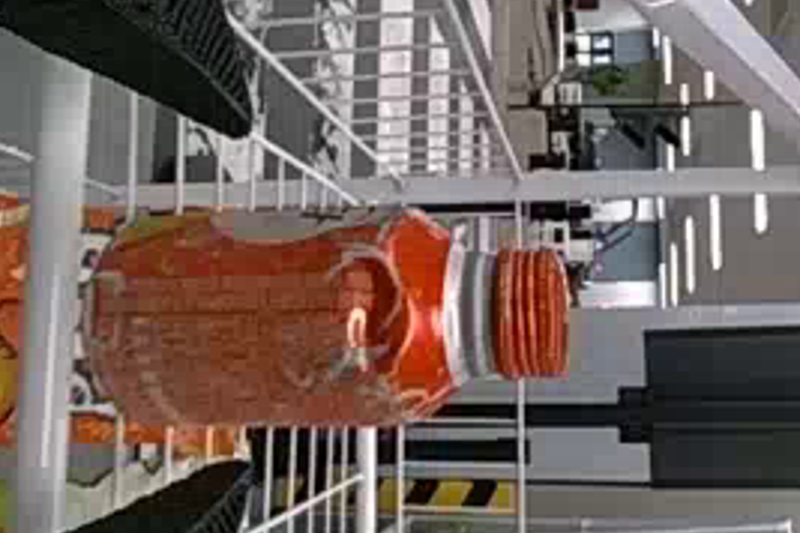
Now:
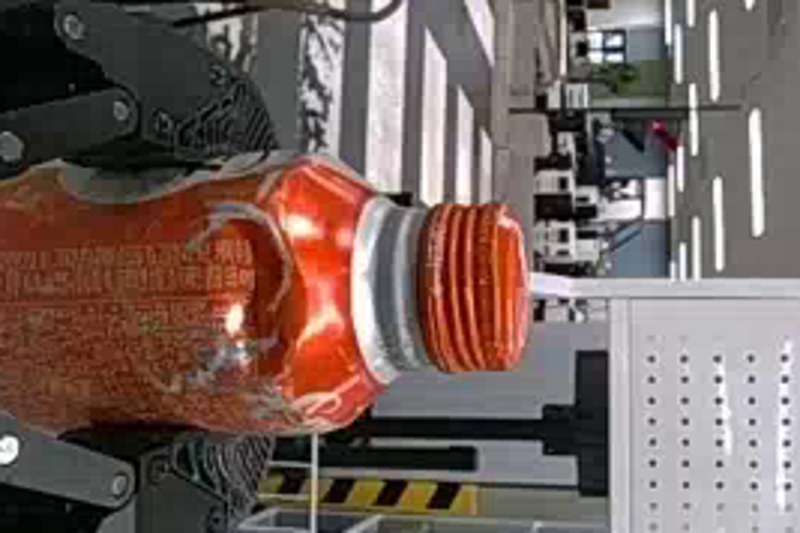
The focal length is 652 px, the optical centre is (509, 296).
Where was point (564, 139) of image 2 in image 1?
[558, 138]
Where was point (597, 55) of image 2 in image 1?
[585, 57]
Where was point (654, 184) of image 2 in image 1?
[646, 185]
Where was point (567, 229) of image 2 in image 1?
[562, 229]
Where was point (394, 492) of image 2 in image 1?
[425, 491]
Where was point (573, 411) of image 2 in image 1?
[654, 392]
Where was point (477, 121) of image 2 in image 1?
[477, 118]
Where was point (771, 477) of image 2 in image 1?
out of view
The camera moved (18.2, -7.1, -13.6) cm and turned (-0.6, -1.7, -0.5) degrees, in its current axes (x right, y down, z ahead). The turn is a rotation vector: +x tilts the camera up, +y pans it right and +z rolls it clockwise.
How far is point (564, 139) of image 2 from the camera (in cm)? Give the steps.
Same point in image 1: (558, 138)
Lens distortion: small
Corrected for the turn = (558, 138) rotated by (0.6, 1.7, 0.5) degrees = (579, 131)
Shift in x = 579 - 564 = 15 px
Pixels from centre = 579 - 509 = 70 px
Depth = (focal length · move right - pixels from centre · move ahead) / shift = (652 · 18.2 - 70 · (-13.6)) / 15 = (11866.4 - (-952)) / 15 = 12818.4 / 15 = 854.6 cm
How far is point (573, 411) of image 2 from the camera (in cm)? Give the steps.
Same point in image 1: (654, 392)
Lens distortion: small
Corrected for the turn = (654, 392) rotated by (0.6, 1.7, 0.5) degrees = (673, 387)
Shift in x = 673 - 573 = 100 px
Pixels from centre = 673 - 509 = 164 px
Depth = (focal length · move right - pixels from centre · move ahead) / shift = (652 · 18.2 - 164 · (-13.6)) / 100 = (11866.4 - (-2230.4)) / 100 = 14096.8 / 100 = 141.0 cm
